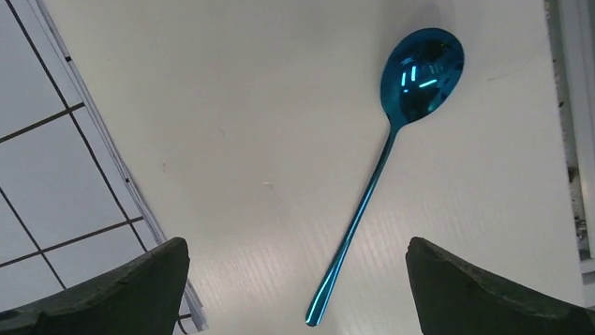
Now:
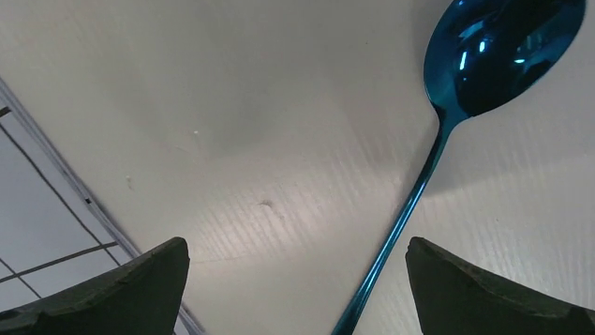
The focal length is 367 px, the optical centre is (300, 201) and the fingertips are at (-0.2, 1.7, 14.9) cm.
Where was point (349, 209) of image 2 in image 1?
[329, 189]
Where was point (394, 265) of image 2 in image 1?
[359, 236]
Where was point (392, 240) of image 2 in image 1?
[360, 214]
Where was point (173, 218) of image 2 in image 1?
[194, 197]
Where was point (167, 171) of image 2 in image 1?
[196, 157]
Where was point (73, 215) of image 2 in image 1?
[111, 192]
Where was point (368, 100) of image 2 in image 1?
[343, 109]
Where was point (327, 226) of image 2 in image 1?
[312, 203]
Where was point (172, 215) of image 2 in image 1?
[194, 194]
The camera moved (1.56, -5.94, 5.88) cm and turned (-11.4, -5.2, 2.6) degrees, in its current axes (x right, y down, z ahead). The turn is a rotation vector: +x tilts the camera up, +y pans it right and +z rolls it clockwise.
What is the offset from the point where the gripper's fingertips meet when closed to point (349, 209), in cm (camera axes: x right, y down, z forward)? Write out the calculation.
Match in image 1: (329, 189)
Lens distortion: small
With the camera's turn undone = (329, 189) rotated by (11.4, 5.2, -2.6) degrees = (362, 112)
Parallax in y = 112 − 209 = -97 px
Pixels from centre = 112 − 201 = -89 px
Depth = (focal length × move down − pixels from centre × move ahead) ÷ parallax = (367 × (-5.94) − (-89) × 5.88) ÷ (-97) = (-2179.98 − (-523.32)) ÷ (-97) = -1656.66 ÷ (-97) = 17.1 cm
Right of the camera = (x − centre x) × depth ÷ focal length = (349 − 300) × 17.1 ÷ 367 = 2.3 cm
Down from the camera = (y − centre y) × depth ÷ focal length = (209 − 201) × 17.1 ÷ 367 = 0.4 cm
Offset = (right, down, depth) − fingertips = (2.3, 0.4, 17.1) − (-0.2, 1.7, 14.9) = (2.5, -1.3, 2.2) cm
Between the fingers? no
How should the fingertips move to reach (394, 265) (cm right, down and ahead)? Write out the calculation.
Match in image 1: (359, 236)
Lens distortion: small
With the camera's turn undone = (359, 236) rotated by (11.4, 5.2, -2.6) degrees = (394, 159)
Parallax in y = 159 − 265 = -106 px
Pixels from centre = 159 − 201 = -42 px
Depth = (focal length × move down − pixels from centre × move ahead) ÷ parallax = (367 × (-5.94) − (-42) × 5.88) ÷ (-106) = (-2179.98 − (-246.96)) ÷ (-106) = -1933.02 ÷ (-106) = 18.2 cm
Right of the camera = (x − centre x) × depth ÷ focal length = (394 − 300) × 18.2 ÷ 367 = 4.7 cm
Down from the camera = (y − centre y) × depth ÷ focal length = (265 − 201) × 18.2 ÷ 367 = 3.2 cm
Offset = (right, down, depth) − fingertips = (4.7, 3.2, 18.2) − (-0.2, 1.7, 14.9) = (4.9, 1.5, 3.3) cm
Between the fingers? no
